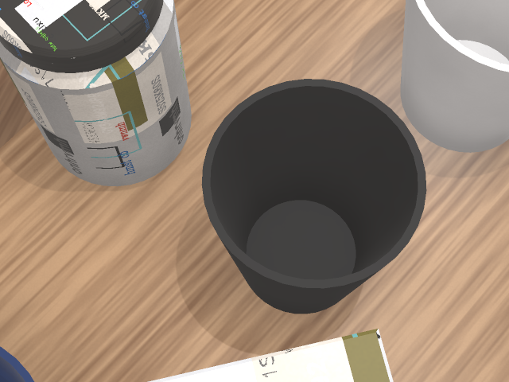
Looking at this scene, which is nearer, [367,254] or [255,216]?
[367,254]

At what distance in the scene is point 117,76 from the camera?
30.9 centimetres

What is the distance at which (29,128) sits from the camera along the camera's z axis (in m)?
0.417

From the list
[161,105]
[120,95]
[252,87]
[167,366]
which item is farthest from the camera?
[252,87]

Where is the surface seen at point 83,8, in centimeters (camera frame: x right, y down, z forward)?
(-5.9, -6.3, 29.7)

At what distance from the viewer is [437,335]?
0.382 m

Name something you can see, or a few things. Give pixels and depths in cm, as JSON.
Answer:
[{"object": "cup", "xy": [312, 190], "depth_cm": 39.0}]

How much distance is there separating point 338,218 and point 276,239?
3.1 centimetres

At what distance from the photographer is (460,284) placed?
0.390 m

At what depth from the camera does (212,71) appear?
1.404 feet

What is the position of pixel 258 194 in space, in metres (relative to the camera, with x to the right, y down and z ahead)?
(0.002, 0.002, 0.378)

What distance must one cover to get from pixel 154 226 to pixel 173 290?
3.2cm

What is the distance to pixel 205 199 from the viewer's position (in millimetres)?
303

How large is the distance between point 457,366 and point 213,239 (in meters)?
0.123

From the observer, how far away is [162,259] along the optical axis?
0.394 metres

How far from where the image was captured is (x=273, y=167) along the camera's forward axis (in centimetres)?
36.7

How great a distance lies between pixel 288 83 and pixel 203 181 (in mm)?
50

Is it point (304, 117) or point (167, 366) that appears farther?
point (167, 366)
